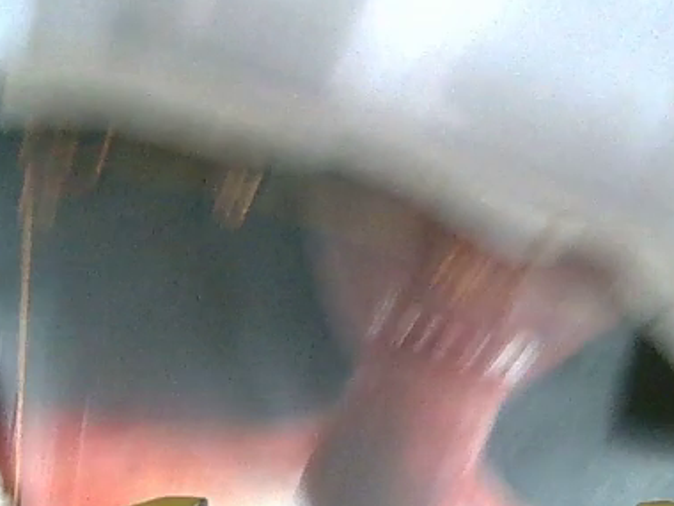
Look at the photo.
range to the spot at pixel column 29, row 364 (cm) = 13.1
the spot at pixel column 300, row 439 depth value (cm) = 11.6
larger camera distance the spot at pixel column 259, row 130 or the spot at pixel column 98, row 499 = spot at pixel column 98, row 499
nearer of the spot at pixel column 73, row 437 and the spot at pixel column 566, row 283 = spot at pixel column 566, row 283
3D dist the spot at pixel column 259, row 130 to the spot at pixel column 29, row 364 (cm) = 6.5
